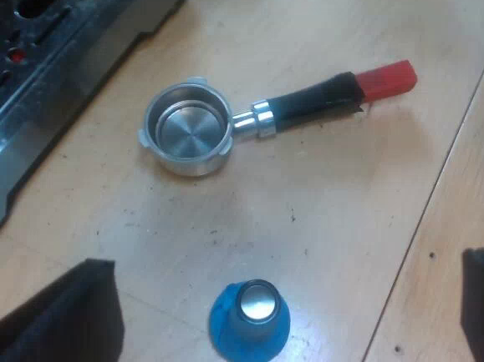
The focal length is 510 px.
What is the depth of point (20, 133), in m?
0.31
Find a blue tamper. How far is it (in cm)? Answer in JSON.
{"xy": [249, 320], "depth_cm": 26.1}
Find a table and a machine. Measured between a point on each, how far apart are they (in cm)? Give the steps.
Table: at (334, 228), depth ≈ 35.9 cm
Machine: at (67, 37), depth ≈ 33.6 cm
Offset in the image plane ≈ 22.1 cm
Depth offset = 35.9 - 33.6 = 2.3 cm
Straight-line distance = sqrt(offset in the image plane^2 + depth offset^2) = sqrt(22.1^2 + 2.3^2) = 22.2 cm
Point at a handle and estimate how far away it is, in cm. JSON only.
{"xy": [305, 103], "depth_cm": 37.2}
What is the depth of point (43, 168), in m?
0.35
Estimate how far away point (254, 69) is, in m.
0.41
